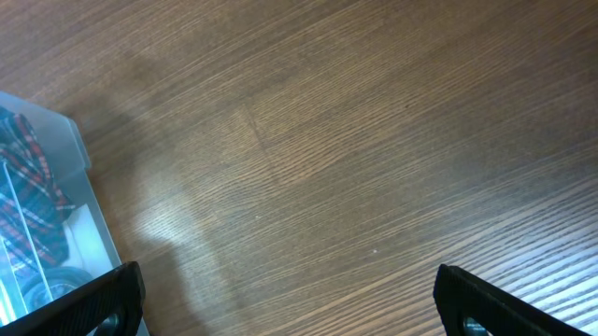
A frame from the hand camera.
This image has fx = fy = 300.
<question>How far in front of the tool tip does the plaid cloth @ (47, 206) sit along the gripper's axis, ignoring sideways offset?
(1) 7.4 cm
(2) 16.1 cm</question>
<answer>(2) 16.1 cm</answer>
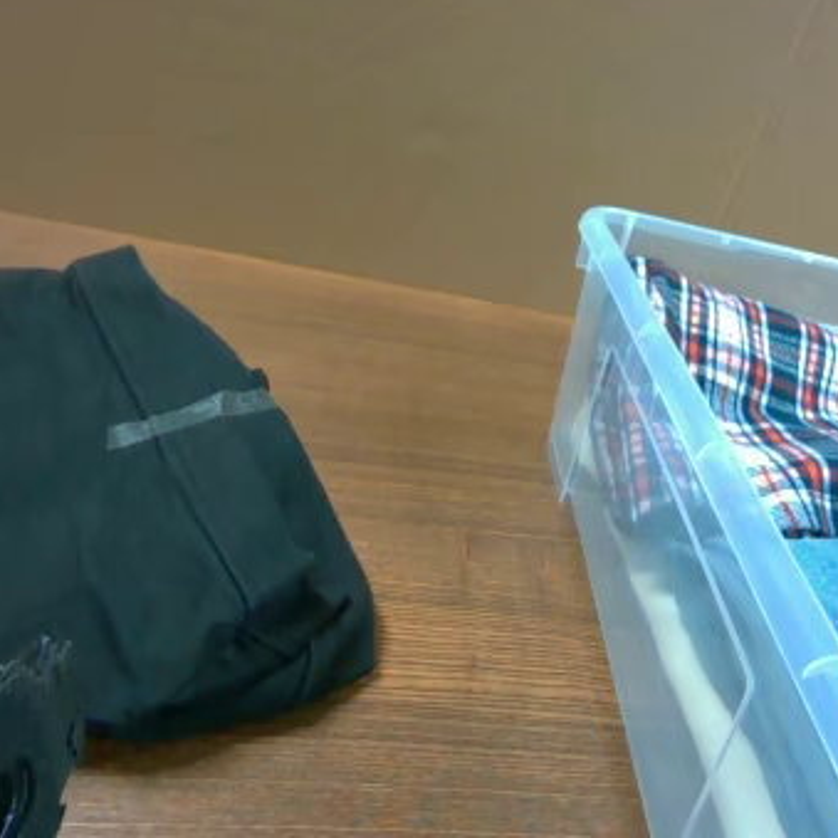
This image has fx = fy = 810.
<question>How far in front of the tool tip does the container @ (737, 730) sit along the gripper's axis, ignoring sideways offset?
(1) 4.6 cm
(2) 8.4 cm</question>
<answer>(2) 8.4 cm</answer>
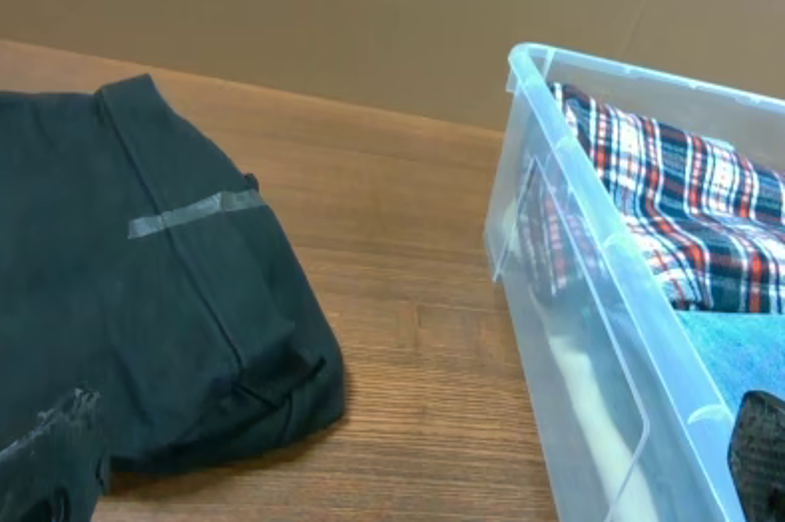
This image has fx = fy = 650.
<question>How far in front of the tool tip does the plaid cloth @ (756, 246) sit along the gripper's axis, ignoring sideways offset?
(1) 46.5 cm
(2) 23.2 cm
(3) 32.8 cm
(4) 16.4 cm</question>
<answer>(2) 23.2 cm</answer>
